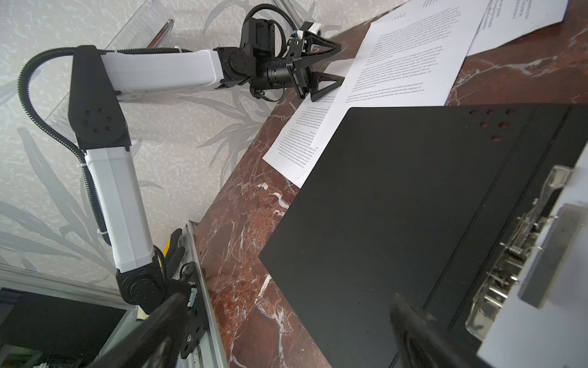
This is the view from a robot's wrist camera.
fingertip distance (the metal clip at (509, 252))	187 mm.
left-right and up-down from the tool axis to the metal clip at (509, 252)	Right 176 mm, down 28 mm.
